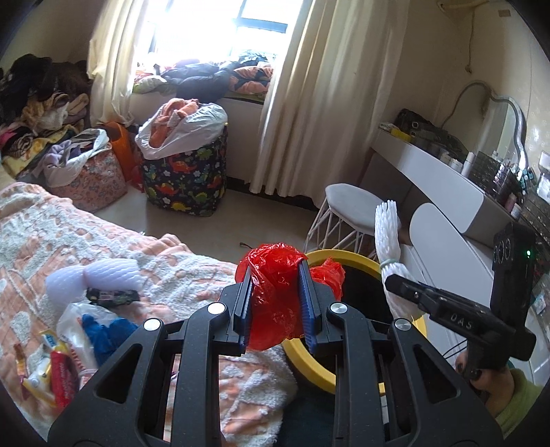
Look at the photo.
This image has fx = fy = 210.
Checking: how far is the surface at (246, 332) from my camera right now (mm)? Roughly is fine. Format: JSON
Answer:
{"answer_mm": 77}
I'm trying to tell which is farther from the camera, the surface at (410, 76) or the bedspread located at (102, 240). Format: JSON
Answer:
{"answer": "surface at (410, 76)"}
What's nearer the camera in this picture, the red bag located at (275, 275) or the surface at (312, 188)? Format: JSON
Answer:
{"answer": "red bag located at (275, 275)"}
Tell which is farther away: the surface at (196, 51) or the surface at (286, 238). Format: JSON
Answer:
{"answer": "surface at (196, 51)"}
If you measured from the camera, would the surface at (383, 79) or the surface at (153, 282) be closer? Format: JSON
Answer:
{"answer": "surface at (153, 282)"}
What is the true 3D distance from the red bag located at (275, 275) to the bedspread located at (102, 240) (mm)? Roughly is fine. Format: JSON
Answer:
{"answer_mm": 330}
